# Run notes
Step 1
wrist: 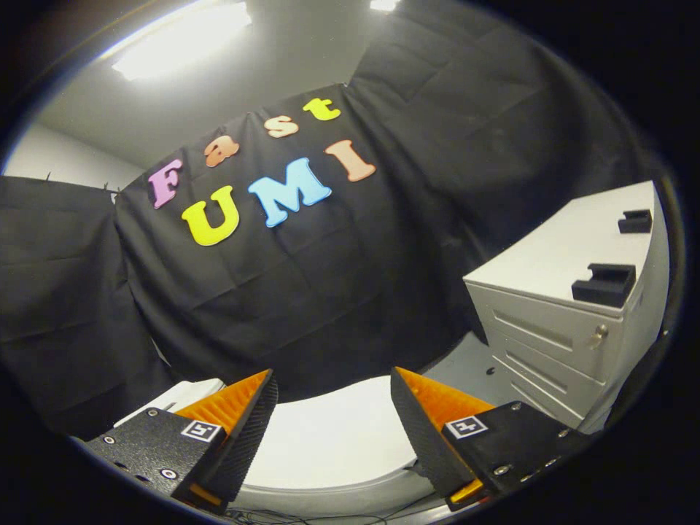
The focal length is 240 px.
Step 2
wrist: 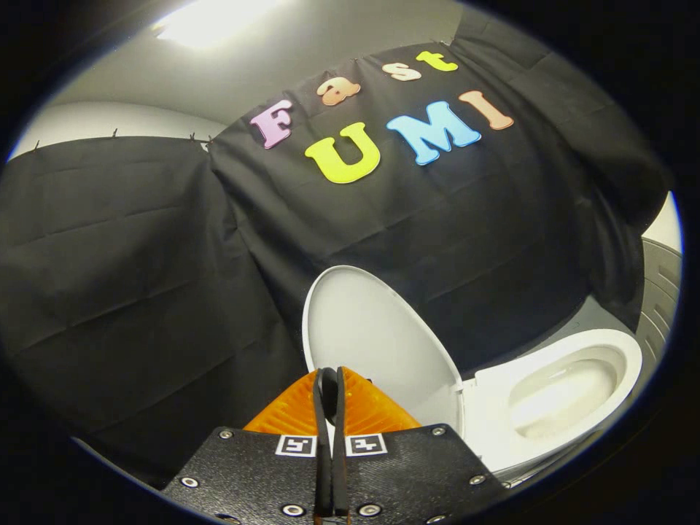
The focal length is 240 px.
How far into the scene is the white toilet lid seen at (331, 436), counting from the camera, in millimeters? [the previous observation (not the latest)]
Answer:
370
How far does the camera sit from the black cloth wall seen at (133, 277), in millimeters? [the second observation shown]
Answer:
562
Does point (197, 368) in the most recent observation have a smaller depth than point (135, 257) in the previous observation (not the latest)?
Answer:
yep
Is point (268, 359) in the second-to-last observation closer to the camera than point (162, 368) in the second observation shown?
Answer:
nope
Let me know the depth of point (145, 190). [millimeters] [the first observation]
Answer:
936
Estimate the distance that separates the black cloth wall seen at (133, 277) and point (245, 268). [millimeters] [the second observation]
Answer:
495
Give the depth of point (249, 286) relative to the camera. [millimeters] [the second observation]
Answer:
957
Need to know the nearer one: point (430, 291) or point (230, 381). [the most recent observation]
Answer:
point (230, 381)
